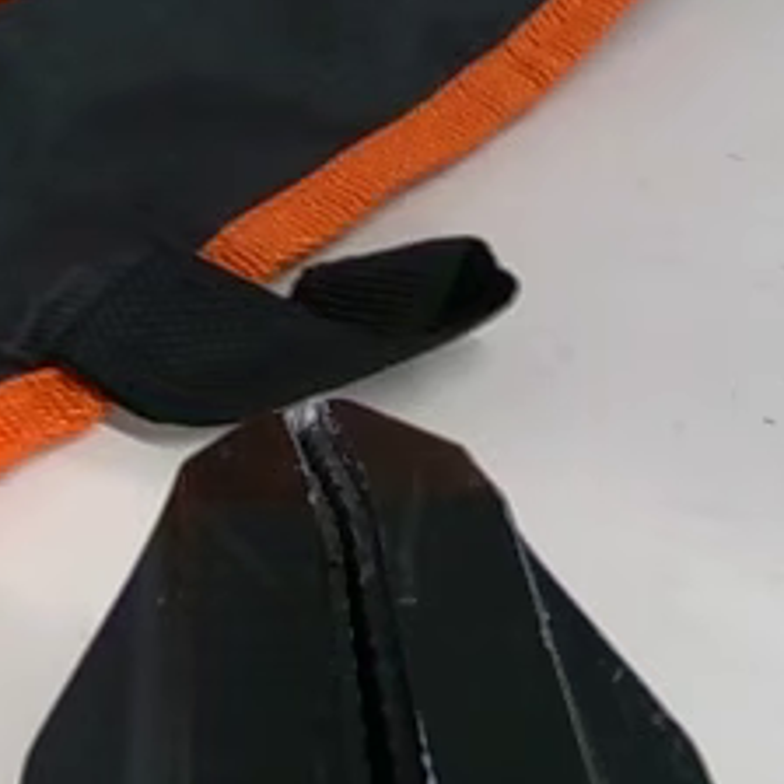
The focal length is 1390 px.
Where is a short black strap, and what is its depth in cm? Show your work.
Position in the image: (260, 309)
Endpoints: (29, 340), (477, 328)
Span in pixels = sqrt((477 - 29)^2 + (340 - 328)^2) = 448 px
True span ≈ 5.4 cm
Distance = focal length * true span / span in pixels = 1390 * 5.4 / 448 = 16.8 cm
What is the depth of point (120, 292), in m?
0.169
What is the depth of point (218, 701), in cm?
6.5
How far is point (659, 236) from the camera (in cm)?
18.2
